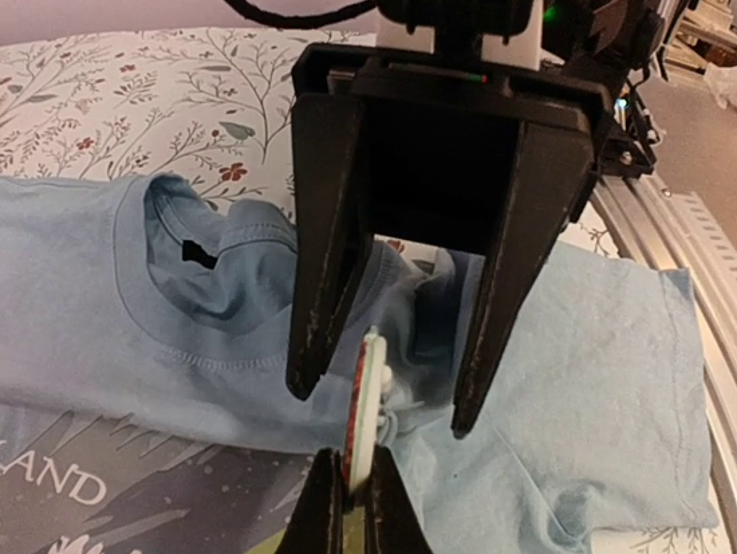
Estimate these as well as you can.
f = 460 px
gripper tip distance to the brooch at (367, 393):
2.2 cm
